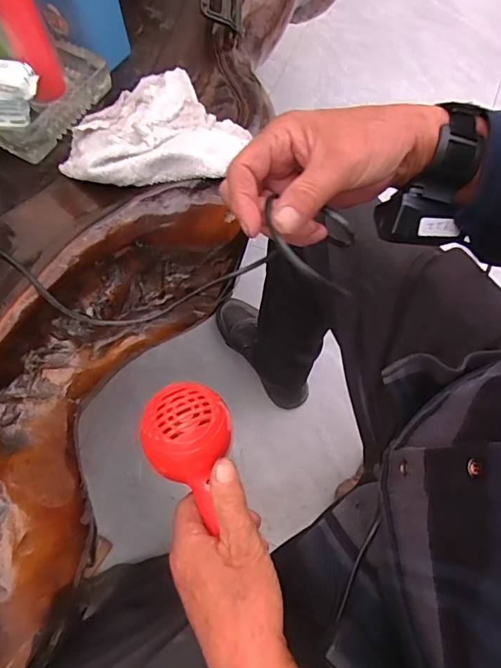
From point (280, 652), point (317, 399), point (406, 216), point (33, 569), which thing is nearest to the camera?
point (280, 652)

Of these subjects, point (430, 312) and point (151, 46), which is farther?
point (151, 46)

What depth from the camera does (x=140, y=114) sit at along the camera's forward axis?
0.506 m

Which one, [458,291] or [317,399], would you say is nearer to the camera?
[458,291]

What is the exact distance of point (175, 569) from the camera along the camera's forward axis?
0.332 m

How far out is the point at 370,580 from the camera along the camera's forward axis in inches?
15.77

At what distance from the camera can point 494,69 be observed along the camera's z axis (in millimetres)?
1336

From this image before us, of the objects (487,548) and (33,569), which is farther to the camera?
(33,569)

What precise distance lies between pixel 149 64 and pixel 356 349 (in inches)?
16.77

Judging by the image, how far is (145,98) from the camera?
1.670 feet

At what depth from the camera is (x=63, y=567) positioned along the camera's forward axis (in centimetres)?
38.7

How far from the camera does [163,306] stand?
1.824ft

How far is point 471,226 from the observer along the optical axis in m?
0.337

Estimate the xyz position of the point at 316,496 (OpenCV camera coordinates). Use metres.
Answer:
(0.132, 0.323, 0.931)

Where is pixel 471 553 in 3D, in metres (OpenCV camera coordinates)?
(0.119, 0.118, 0.250)

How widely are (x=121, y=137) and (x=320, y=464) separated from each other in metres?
0.722

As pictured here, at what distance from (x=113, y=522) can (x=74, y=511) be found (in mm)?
561

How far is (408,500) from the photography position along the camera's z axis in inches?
12.52

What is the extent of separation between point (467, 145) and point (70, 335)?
413mm

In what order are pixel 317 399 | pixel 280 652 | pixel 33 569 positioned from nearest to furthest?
pixel 280 652 → pixel 33 569 → pixel 317 399

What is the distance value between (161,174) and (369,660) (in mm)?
441

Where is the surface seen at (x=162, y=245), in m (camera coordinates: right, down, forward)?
(-0.094, -0.095, 0.496)

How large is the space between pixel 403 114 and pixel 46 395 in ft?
1.321
